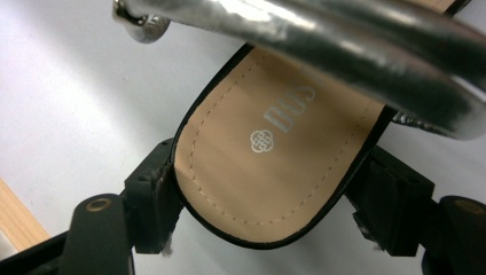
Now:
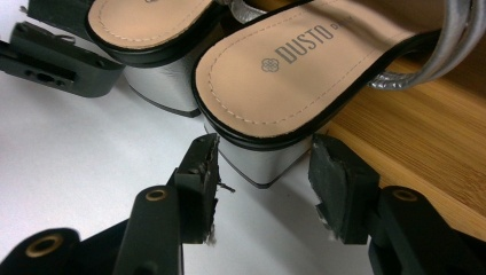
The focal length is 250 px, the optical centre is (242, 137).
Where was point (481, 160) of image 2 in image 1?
out of view
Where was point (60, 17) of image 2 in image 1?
moved
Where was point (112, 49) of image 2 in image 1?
moved
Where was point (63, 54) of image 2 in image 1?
moved
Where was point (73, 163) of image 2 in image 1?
out of view
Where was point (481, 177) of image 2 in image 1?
out of view
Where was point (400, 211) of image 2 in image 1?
on the gripper
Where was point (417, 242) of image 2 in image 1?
on the gripper
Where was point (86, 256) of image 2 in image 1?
on the gripper
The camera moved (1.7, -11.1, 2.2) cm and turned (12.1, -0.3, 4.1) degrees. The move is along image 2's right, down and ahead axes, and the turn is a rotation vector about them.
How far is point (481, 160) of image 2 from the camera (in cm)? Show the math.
Same point in image 1: out of view, so can't triangulate
Depth: about 12.6 cm
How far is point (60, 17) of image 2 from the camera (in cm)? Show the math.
Same point in image 1: it moved, so can't triangulate
Depth: about 12.3 cm
